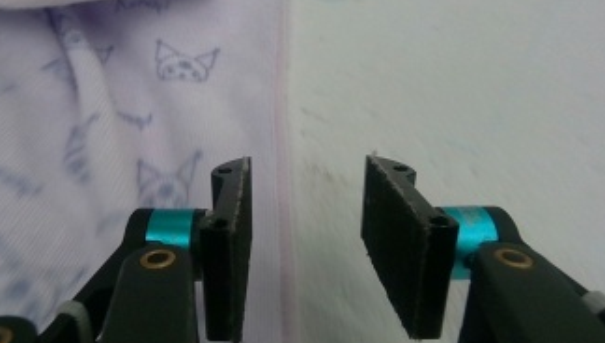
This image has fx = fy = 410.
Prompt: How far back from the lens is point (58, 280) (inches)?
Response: ~4.1 in

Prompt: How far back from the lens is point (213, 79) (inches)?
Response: ~6.9 in

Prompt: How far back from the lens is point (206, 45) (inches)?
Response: ~7.3 in

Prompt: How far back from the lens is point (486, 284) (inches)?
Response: ~2.6 in

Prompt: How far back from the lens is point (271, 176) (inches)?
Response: ~5.8 in

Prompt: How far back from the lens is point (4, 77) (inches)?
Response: ~6.0 in

